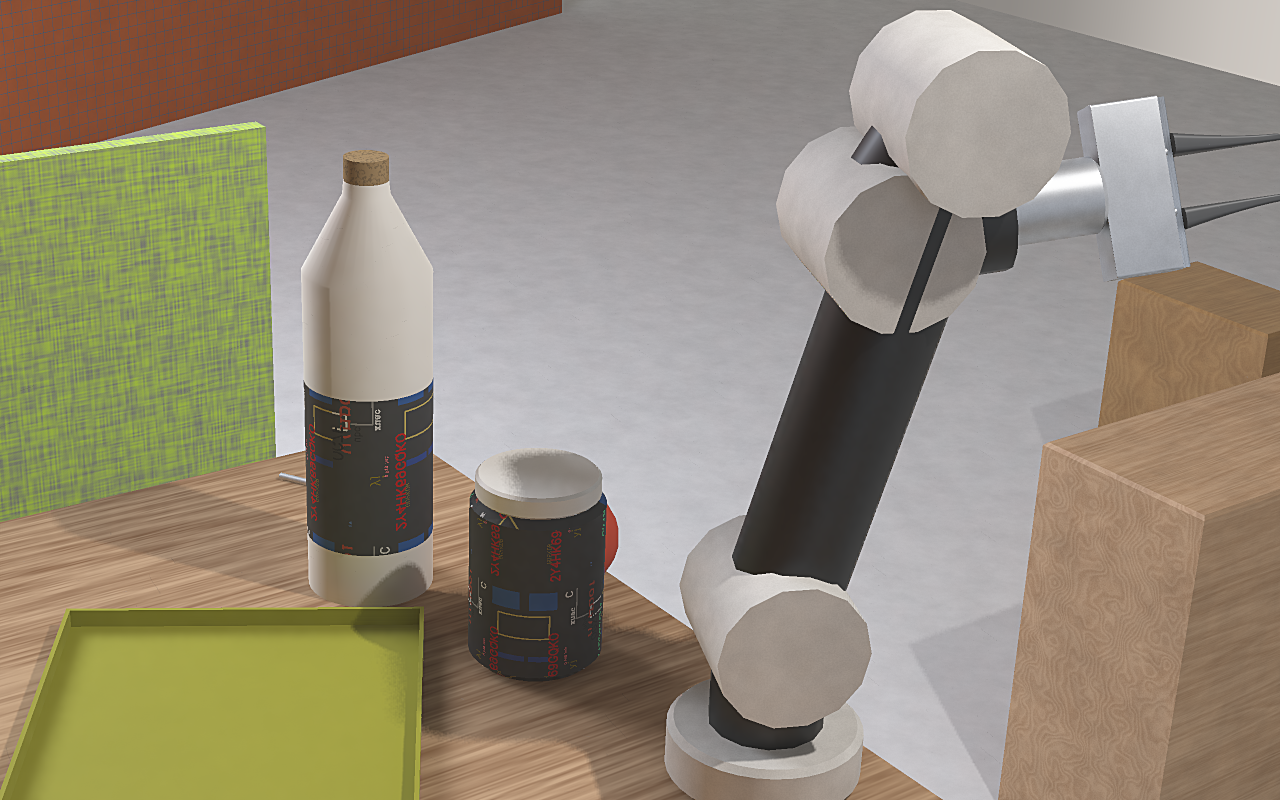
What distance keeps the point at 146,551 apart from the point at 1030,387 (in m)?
2.45

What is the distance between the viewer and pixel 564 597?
130.5 centimetres

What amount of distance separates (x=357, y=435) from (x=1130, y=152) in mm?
540

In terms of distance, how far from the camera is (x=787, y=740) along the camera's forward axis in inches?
47.26

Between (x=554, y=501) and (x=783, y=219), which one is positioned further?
(x=554, y=501)

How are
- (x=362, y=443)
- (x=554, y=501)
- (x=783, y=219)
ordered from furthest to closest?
1. (x=362, y=443)
2. (x=554, y=501)
3. (x=783, y=219)

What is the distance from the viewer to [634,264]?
13.866 feet

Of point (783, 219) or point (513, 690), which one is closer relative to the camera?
point (783, 219)

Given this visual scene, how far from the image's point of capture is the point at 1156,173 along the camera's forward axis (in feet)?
3.74

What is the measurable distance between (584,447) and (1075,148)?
91.94 inches

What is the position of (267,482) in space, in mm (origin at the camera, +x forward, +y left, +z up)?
(1595, 292, -65)

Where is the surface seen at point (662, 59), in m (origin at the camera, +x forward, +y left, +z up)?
(5.953, -0.066, 0.995)

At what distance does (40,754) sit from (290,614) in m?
0.21

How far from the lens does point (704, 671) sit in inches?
53.21

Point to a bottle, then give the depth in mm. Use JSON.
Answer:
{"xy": [368, 397], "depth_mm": 1354}

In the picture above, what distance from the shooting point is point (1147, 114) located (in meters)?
1.14

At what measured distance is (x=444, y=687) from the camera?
4.328ft

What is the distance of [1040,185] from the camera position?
3.537ft
